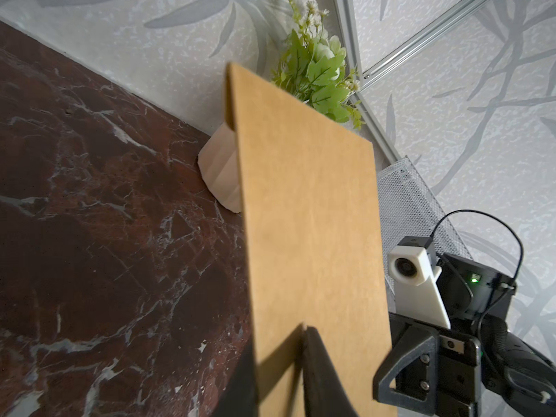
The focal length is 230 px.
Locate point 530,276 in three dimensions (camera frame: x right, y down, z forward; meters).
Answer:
(0.581, 0.147, 0.522)

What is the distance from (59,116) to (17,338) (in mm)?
224

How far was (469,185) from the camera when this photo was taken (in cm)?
58.5

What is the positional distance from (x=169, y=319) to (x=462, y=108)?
789 mm

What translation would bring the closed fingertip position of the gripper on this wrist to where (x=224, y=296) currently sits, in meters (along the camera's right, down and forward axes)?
(-0.085, 0.077, 0.270)

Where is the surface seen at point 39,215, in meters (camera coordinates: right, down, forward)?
(-0.214, 0.006, 0.215)

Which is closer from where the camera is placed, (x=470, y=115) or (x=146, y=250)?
(x=146, y=250)

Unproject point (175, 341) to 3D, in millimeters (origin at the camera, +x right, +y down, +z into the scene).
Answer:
(-114, 140, 266)

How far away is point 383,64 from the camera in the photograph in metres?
0.67

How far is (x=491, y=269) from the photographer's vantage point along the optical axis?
0.861 ft

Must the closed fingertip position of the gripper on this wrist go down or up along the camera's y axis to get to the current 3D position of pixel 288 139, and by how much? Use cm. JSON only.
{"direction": "up", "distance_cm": 7.6}

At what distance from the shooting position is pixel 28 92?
258 millimetres

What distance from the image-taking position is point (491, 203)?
56.4cm

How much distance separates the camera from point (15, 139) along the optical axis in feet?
0.74

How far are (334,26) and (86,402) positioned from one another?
25.76 inches

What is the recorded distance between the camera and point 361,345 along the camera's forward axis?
142 mm

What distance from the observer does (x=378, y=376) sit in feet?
0.56

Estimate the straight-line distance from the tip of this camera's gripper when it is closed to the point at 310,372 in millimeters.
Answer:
24

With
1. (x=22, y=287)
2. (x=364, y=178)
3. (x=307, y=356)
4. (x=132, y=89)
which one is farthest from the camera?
(x=132, y=89)

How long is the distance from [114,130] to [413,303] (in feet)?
1.40

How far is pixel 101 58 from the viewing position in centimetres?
37.7

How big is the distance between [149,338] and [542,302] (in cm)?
77.9

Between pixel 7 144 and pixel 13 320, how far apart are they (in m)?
0.15

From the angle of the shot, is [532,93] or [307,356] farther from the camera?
[532,93]

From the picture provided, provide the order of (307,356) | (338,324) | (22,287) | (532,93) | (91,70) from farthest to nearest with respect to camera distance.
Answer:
(532,93), (91,70), (22,287), (338,324), (307,356)

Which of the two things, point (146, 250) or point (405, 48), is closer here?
point (146, 250)

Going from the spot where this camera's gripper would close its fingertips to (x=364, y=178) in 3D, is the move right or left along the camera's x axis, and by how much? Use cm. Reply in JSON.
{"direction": "right", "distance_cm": 5.5}
